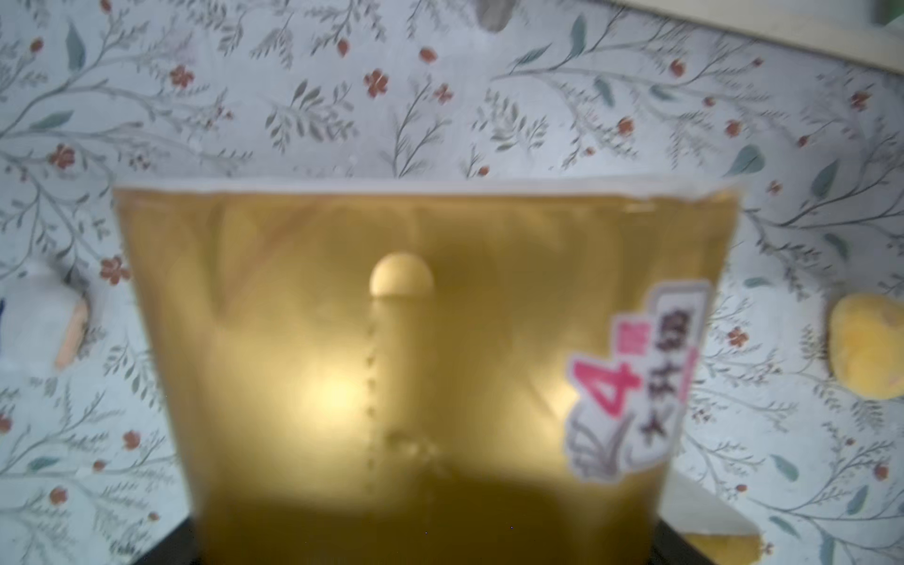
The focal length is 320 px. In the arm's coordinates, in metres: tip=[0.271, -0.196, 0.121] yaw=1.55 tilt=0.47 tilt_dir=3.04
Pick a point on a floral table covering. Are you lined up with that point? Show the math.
Floral table covering: pixel (296, 89)
Going straight down, the gripper lands at: (423, 361)
Offset right in the picture ~ -0.083 m
Offset up in the picture ~ 0.168 m
Picture right, in the arm's axes = (cos(yaw), sin(yaw)) = (cos(1.55), sin(1.55)) = (0.021, 1.000)
Picture up, in the arm's axes = (-sin(yaw), cos(yaw)) = (-1.000, 0.021)
Move = offset right * picture right + offset up * picture up = -0.083 * (0.021, 1.000) + 0.168 * (-1.000, 0.021) = (-0.170, -0.079) m
Goal = tip + move = (0.271, -0.196) + (-0.170, -0.079) = (0.101, -0.275) m
Length of the move = sqrt((-0.170)**2 + (-0.079)**2) = 0.187 m
Lined up (within 0.02 m)? 0.187 >= 0.02, so no
